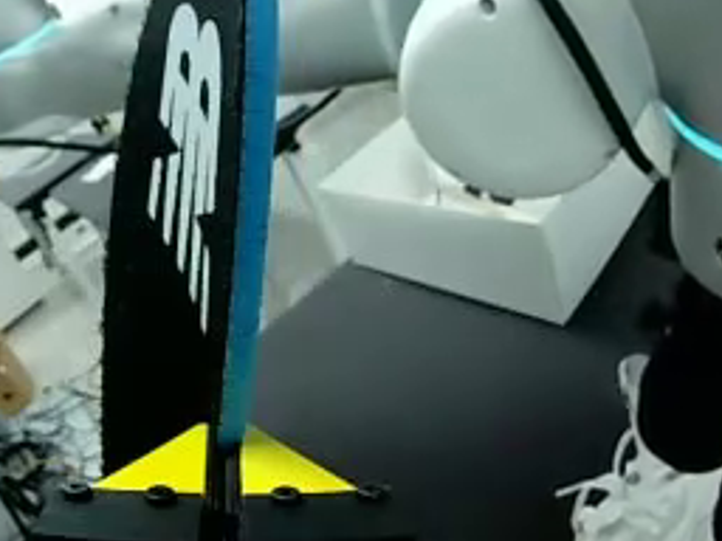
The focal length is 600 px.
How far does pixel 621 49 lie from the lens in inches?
7.06

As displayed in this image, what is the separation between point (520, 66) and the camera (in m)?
0.197

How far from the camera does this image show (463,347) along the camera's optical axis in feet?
2.244

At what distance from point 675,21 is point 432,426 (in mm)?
503

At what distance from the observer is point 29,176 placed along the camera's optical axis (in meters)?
2.904

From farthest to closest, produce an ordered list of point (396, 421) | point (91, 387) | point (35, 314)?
point (35, 314) > point (91, 387) > point (396, 421)

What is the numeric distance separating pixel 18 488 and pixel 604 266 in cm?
187.6

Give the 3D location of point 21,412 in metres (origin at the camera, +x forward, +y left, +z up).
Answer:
(2.386, 1.530, -0.701)

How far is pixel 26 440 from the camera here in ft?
6.565

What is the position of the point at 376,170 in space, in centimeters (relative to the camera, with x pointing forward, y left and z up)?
(89.9, -2.5, 15.0)

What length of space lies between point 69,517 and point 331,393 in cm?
64.2

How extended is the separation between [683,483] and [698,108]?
0.914 feet

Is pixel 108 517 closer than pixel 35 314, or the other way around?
pixel 108 517

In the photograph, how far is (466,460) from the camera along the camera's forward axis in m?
0.553

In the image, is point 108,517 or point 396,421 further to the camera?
point 396,421

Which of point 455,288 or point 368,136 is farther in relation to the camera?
point 368,136

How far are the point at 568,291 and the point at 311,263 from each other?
202.8cm

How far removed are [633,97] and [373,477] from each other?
479 mm

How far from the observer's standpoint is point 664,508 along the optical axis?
13.71 inches

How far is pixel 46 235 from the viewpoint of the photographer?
2.909m

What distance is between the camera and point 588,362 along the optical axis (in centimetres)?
58.8

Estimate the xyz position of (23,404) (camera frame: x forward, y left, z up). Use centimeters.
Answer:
(244.3, 154.8, -67.3)

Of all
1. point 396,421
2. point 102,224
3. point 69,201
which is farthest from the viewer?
point 69,201
